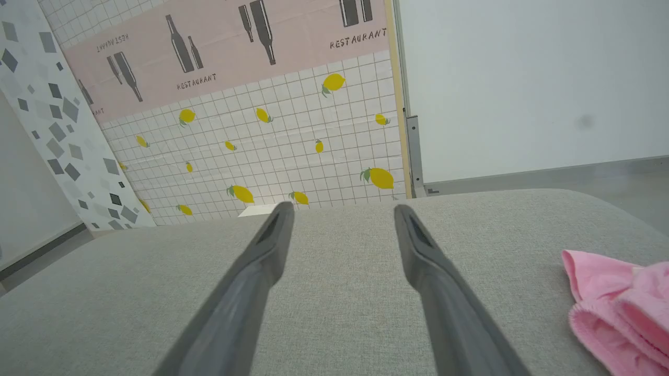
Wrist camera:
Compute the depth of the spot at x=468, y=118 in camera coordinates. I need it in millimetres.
I'd estimate 884 mm.
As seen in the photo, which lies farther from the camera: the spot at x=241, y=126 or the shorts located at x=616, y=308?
It would be the spot at x=241, y=126.
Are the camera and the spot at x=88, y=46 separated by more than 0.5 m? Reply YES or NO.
YES
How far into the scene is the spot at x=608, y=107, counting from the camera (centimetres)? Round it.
Somewhere near 78 cm.
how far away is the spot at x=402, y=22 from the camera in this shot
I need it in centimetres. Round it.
81 cm, roughly.
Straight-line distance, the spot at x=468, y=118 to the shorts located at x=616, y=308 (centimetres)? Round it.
About 82 cm, straight-line.
